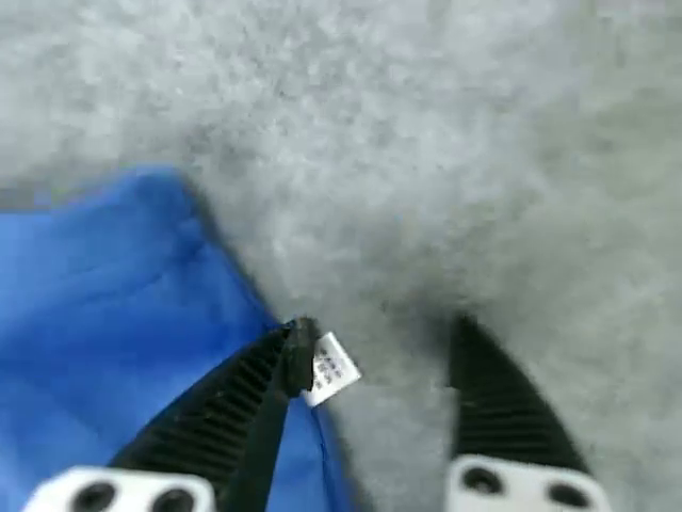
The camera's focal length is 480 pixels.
Where along the depth axis is the white tag @ column 333, row 368, counting from the camera (millimetres)? -> 126 mm
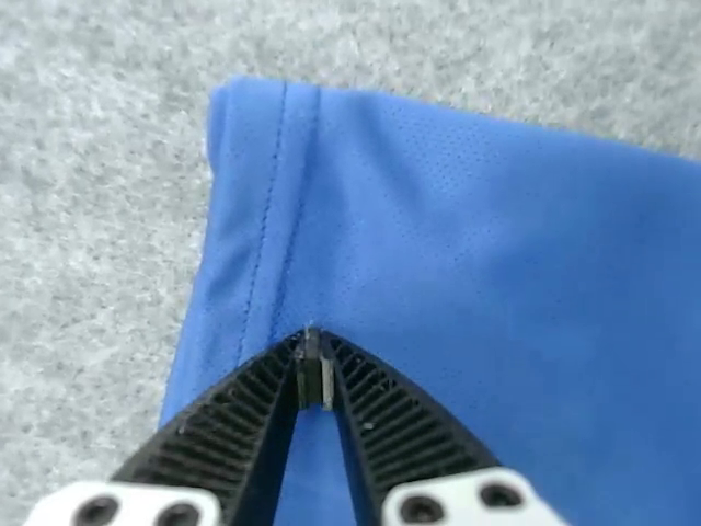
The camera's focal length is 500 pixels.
Where along the depth axis is the spot at column 134, row 88, counting from the camera (millimetres)? -> 126 mm
